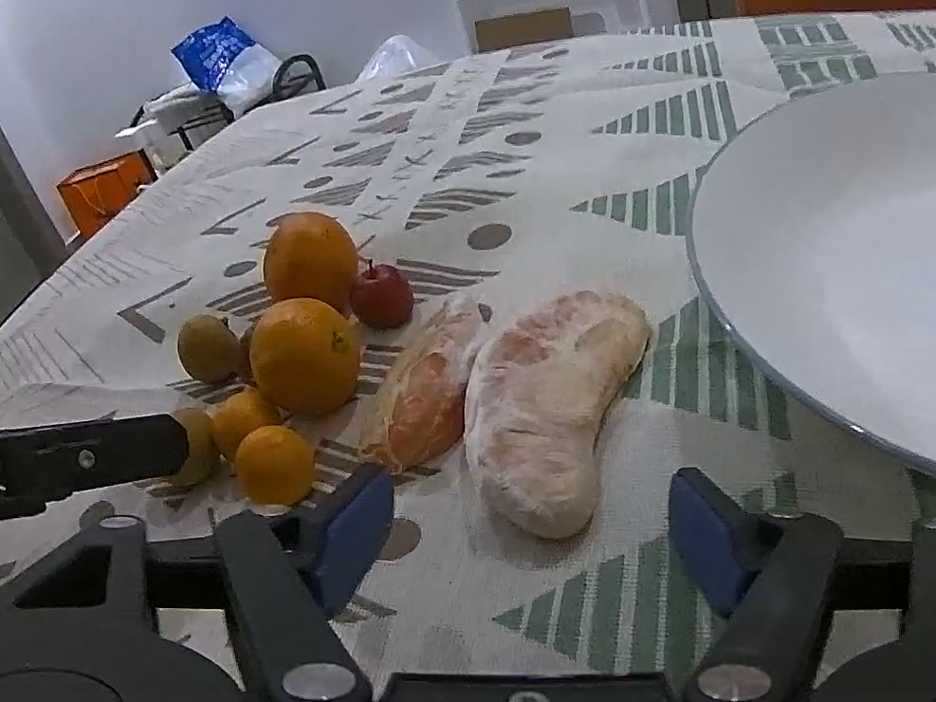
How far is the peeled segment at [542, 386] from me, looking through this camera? 201 millimeters.
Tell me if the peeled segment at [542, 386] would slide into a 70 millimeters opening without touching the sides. Yes.
